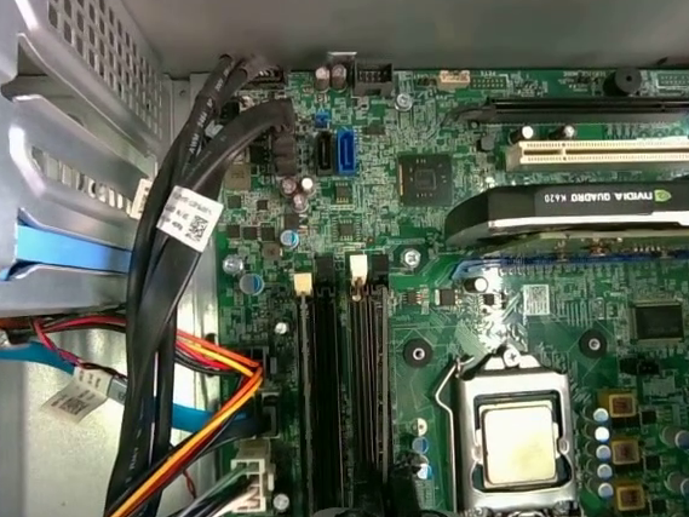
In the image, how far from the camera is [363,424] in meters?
0.177

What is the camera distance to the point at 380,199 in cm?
19.8

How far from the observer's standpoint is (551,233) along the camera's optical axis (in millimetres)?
135

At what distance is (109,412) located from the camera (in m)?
0.200

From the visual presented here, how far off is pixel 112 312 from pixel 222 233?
6.4 centimetres

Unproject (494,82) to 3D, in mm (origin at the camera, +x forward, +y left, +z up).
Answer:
(206, -64, 75)

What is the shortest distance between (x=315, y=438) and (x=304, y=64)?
150 mm

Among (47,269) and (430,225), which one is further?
(430,225)

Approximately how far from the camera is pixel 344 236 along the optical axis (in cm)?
19.5

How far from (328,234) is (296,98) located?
0.190 feet

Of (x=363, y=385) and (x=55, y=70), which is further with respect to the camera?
(x=363, y=385)

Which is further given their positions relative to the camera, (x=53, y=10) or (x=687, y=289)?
(x=687, y=289)

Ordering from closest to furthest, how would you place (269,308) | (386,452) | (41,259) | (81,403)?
(41,259) → (81,403) → (386,452) → (269,308)

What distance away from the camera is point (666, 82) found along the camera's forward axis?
212 mm

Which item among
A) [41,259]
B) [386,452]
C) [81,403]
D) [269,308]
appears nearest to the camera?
[41,259]

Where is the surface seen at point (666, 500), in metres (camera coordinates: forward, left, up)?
(0.199, -0.134, -0.101)

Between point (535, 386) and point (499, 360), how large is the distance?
1.7cm

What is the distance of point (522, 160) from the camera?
7.53 inches

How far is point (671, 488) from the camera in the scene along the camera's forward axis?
19.8 cm

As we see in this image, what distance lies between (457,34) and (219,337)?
0.489 ft

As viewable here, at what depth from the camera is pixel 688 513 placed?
0.199 metres

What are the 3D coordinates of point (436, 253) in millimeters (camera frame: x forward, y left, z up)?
(198, -38, 2)

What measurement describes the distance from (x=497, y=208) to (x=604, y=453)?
0.125 metres
